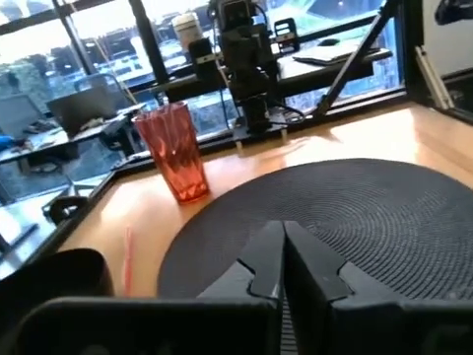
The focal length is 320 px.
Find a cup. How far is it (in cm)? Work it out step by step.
Location: (165, 124)
Opposite edges: (157, 109), (201, 196)
Apparent size = √((201 − 157)² + (196 − 109)²) = 97 px
Physical size ≈ 16.3 cm
Depth = focal length × physical size ÷ apparent size = 320 × 16.3 ÷ 97 = 53.8 cm
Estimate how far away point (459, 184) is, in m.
0.38
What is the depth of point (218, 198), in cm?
52.8
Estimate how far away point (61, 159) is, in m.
3.04
